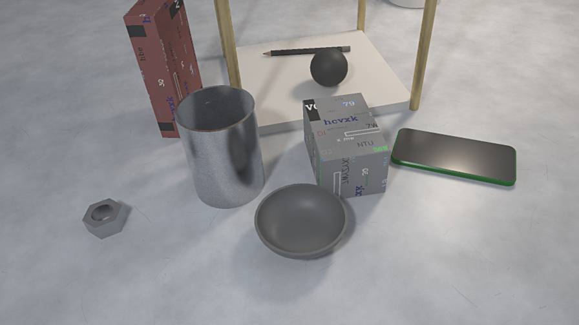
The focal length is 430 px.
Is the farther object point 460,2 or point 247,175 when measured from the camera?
point 460,2

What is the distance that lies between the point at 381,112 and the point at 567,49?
370 mm

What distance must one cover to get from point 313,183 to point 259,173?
0.070 meters

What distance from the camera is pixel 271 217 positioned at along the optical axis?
0.478 m

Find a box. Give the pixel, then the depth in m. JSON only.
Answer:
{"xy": [164, 56], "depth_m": 0.521}

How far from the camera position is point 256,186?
50.8 cm

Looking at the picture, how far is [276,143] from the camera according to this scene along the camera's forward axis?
0.589 m

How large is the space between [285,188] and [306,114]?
100 millimetres

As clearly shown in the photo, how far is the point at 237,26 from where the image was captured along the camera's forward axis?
86.8 centimetres

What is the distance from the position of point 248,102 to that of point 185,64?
0.158 m

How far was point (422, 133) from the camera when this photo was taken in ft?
1.881

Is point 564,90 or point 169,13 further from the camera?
point 564,90

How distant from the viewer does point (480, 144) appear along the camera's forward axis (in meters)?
0.552

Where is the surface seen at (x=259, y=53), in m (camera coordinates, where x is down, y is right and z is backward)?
(-0.188, -0.052, -0.748)

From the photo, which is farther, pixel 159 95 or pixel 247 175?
pixel 159 95

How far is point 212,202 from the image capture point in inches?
19.79

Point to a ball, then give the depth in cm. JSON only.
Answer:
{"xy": [329, 67], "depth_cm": 61.7}

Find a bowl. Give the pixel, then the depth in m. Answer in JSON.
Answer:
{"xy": [301, 220], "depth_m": 0.480}

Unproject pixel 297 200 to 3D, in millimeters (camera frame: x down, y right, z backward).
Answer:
(44, 9, -492)

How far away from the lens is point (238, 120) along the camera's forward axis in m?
0.517
